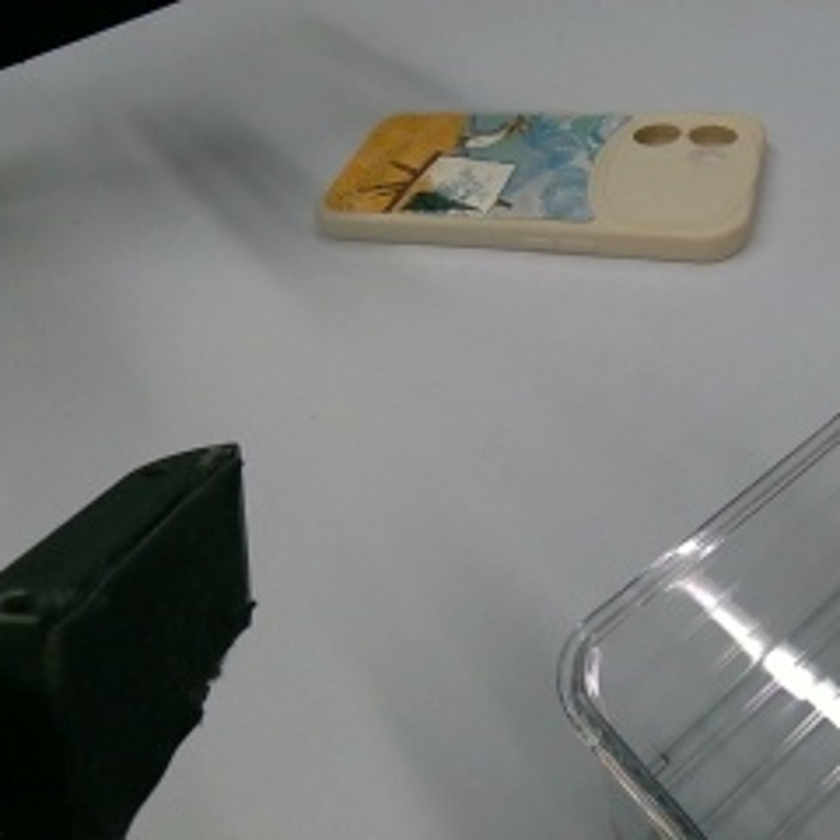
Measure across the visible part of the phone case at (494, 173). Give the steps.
True size: about 16.2 cm
Endpoints: (347, 164), (753, 190)
Apparent size = sqrt((753 - 347)^2 + (190 - 164)^2) = 407 px
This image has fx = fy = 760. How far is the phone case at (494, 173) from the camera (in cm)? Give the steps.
Distance from the camera = focal length * true size / apparent size = 760 * 16.2 / 407 = 30.3 cm
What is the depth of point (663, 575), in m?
0.188
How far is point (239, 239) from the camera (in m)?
0.317
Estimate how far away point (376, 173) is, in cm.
30.9
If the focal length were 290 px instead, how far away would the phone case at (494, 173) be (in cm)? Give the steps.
Distance from the camera = focal length * true size / apparent size = 290 * 16.2 / 407 = 11.5 cm
